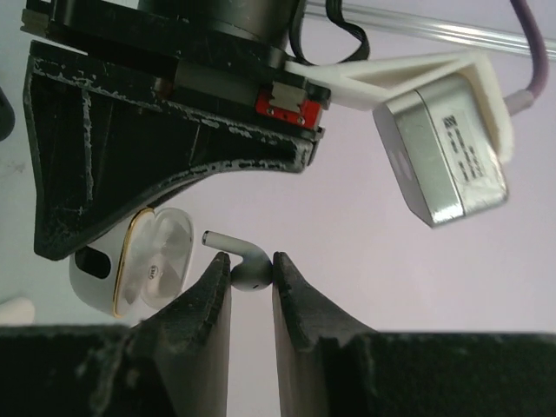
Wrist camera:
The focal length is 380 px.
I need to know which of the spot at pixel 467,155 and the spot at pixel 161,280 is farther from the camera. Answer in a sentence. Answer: Measured from the camera, the farther of the spot at pixel 467,155 and the spot at pixel 161,280 is the spot at pixel 161,280.
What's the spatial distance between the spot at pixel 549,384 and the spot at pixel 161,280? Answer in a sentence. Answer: As the crow flies, the spot at pixel 549,384 to the spot at pixel 161,280 is 16.8 cm.
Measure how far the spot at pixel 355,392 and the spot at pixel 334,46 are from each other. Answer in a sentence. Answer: A straight line from the spot at pixel 355,392 to the spot at pixel 334,46 would be 90.5 cm long.
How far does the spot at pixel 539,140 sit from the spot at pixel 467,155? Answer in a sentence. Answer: The direct distance between the spot at pixel 467,155 and the spot at pixel 539,140 works out to 84.9 cm.
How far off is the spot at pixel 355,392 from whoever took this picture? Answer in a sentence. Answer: The spot at pixel 355,392 lies at roughly 3.3 cm from the camera.
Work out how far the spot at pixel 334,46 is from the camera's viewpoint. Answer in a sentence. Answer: In this image, the depth of the spot at pixel 334,46 is roughly 84.6 cm.
